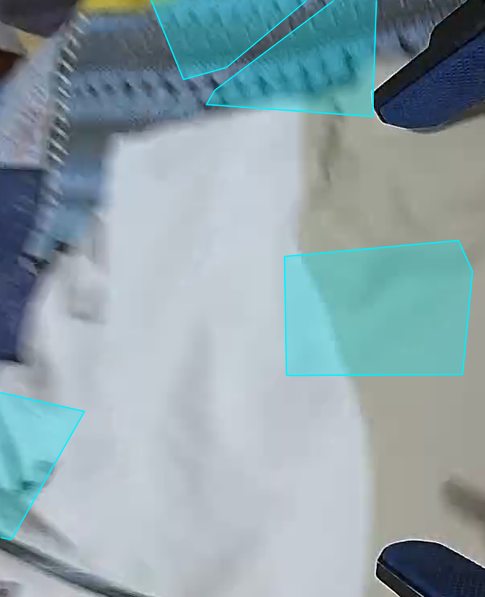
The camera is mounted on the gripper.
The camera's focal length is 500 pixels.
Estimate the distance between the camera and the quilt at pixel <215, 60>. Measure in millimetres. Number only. 258
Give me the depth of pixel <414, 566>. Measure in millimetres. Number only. 89
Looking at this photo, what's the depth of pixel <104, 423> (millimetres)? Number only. 240
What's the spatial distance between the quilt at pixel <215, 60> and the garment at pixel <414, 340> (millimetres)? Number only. 196
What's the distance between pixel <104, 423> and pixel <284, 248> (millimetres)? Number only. 134
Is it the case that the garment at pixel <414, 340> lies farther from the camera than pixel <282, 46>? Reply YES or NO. NO
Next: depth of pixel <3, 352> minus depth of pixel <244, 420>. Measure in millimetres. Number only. 159
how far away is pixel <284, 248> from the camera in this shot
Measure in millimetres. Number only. 180
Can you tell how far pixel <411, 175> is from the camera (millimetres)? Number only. 145
